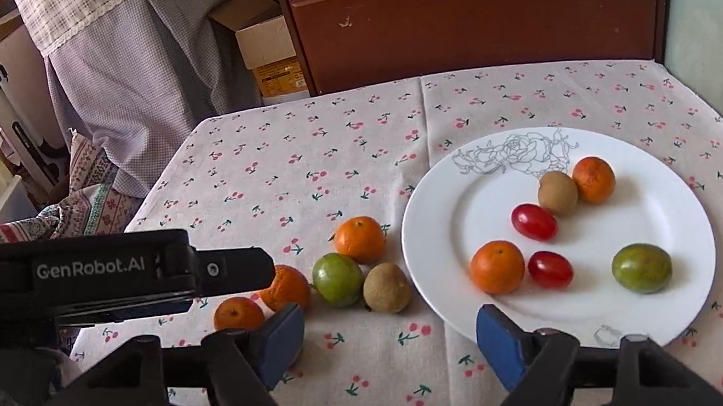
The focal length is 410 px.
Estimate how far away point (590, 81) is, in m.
0.371
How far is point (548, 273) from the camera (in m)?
0.207
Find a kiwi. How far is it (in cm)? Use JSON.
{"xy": [386, 286], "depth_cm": 22.1}
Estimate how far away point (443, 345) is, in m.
0.209
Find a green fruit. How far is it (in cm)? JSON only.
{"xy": [641, 266], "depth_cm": 18.4}
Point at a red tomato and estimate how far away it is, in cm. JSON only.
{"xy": [550, 268], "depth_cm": 20.6}
